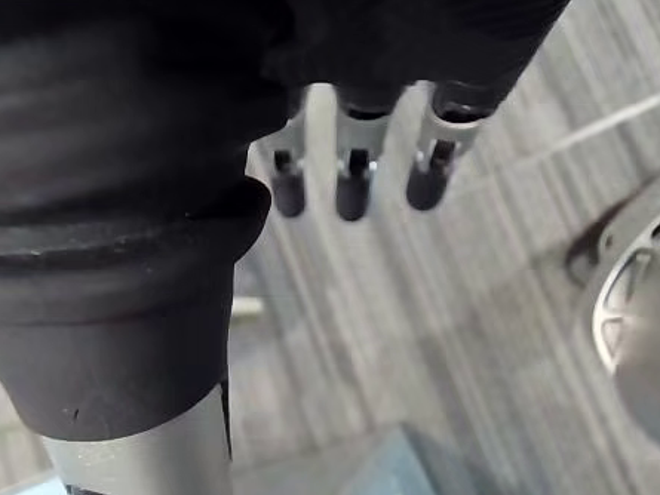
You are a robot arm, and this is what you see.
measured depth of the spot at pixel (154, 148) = 4.9 centimetres
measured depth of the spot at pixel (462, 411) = 58.8 centimetres
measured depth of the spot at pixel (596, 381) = 52.7 centimetres
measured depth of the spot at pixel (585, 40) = 54.9 centimetres
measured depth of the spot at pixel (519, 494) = 55.4 centimetres
